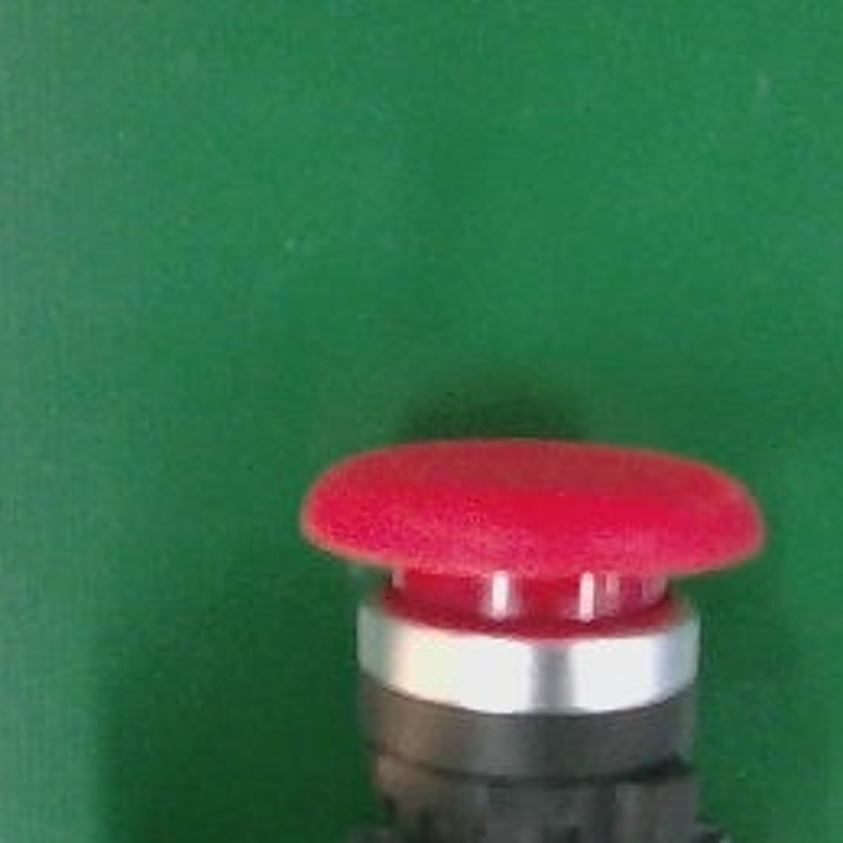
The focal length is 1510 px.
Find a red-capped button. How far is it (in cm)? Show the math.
Position in the image: (487, 530)
Endpoints: (306, 531), (763, 531)
Size in the image = 763 - 306 = 457 px
Physical size ≈ 4.1 cm
Distance from the camera = focal length × physical size / size in the image = 1510 × 4.1 / 457 = 13.5 cm
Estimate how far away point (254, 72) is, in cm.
14.3
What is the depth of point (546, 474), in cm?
13.4
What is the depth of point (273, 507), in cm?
14.9
